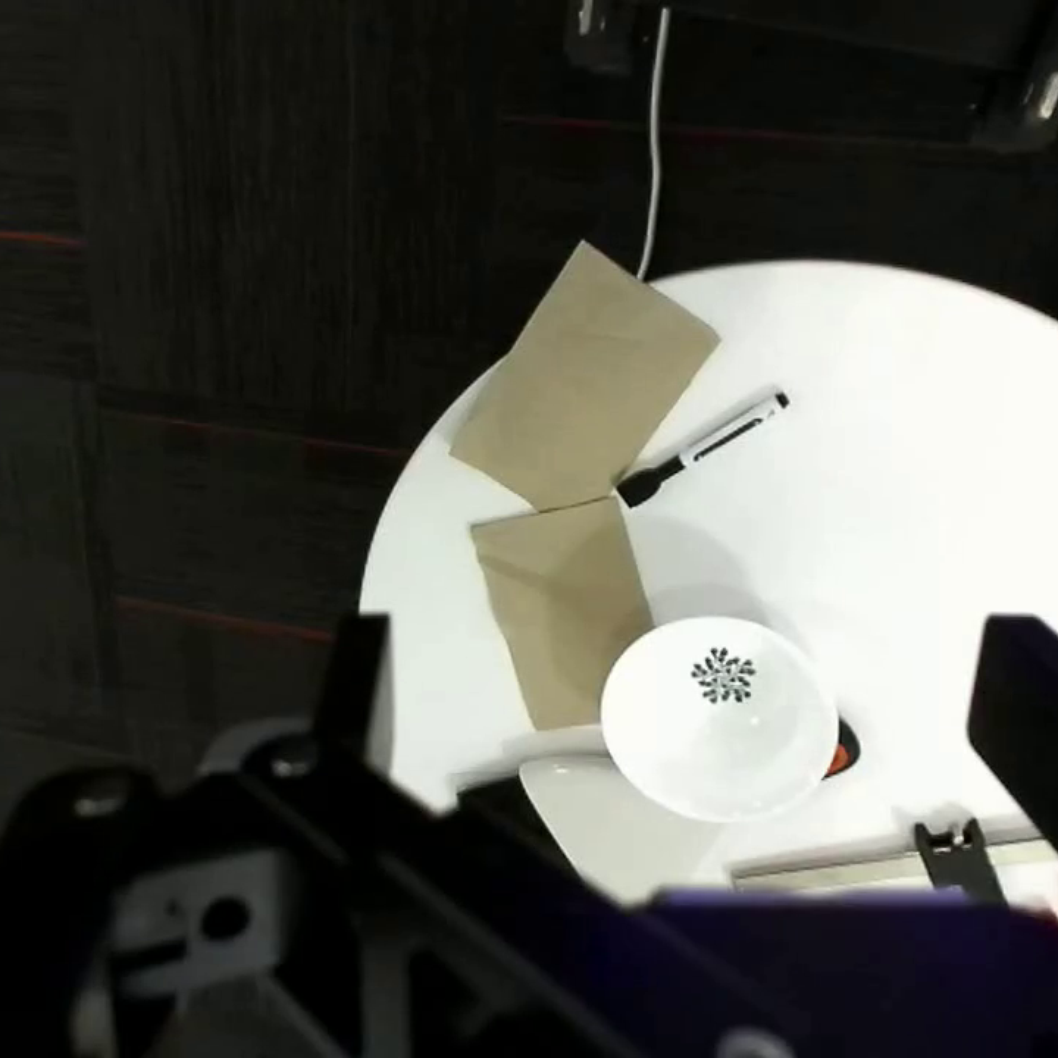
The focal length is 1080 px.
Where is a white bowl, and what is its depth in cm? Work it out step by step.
Pixel: (720, 725)
Edges: (601, 720), (836, 720)
Span in pixels = 836 - 601 = 235 px
Real span ~ 14.5 cm
Depth = focal length * real span / span in pixels = 1080 * 14.5 / 235 = 66.6 cm
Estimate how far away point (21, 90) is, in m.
1.403
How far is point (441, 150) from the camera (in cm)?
130.0
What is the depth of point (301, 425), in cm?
147.2
